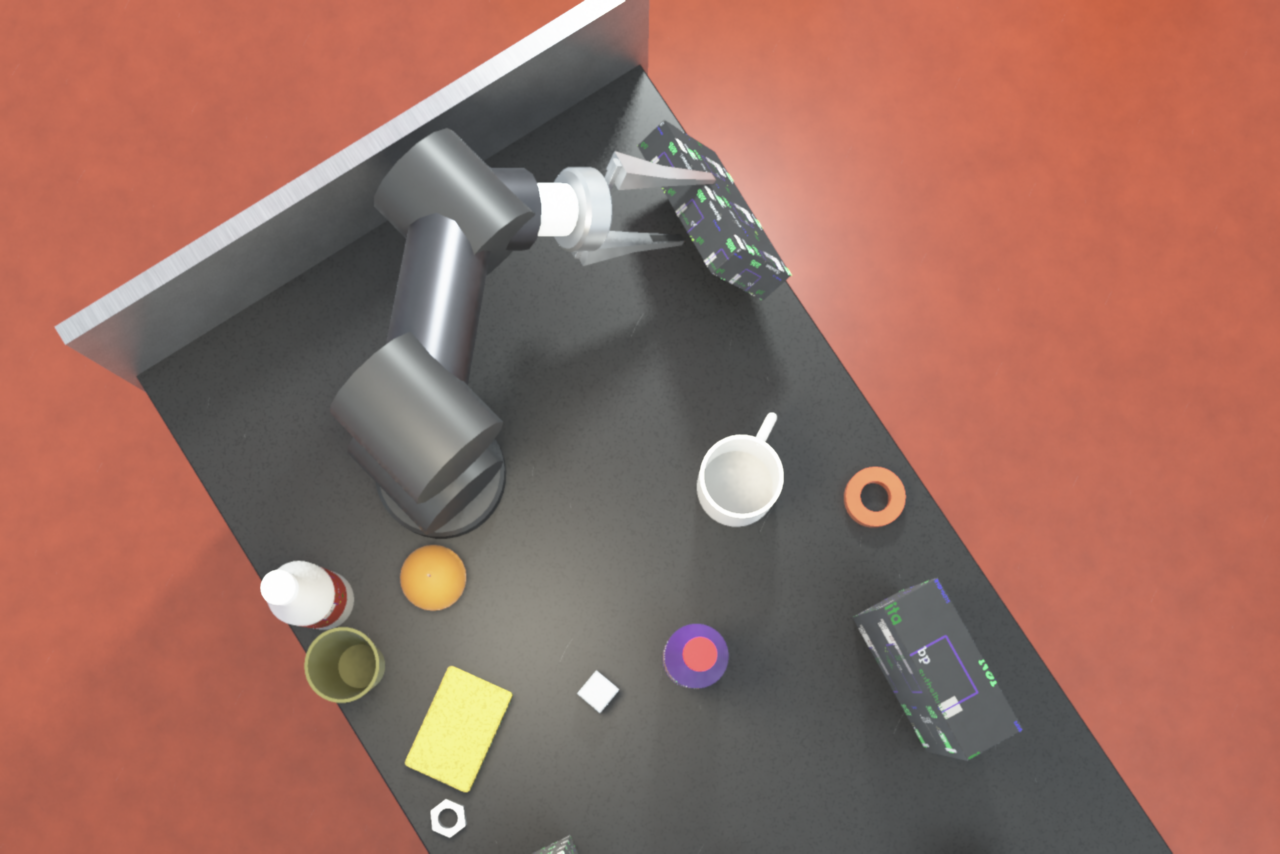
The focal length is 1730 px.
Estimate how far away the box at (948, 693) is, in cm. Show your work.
Real size ≈ 15.7 cm
Opposite edges: (894, 595), (981, 752)
Size in the image = sqrt((981 - 894)^2 + (752 - 595)^2) = 179 px
Depth = focal length * real size / size in the image = 1730 * 15.7 / 179 = 151.7 cm
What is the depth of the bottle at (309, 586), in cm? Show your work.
Real size ≈ 5.7 cm
Opposite edges: (297, 625), (316, 566)
Size in the image = sqrt((316 - 297)^2 + (625 - 566)^2) = 62 px
Depth = focal length * real size / size in the image = 1730 * 5.7 / 62 = 159.0 cm
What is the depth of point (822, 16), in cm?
275.5
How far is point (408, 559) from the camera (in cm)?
172.5
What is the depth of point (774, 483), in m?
1.754
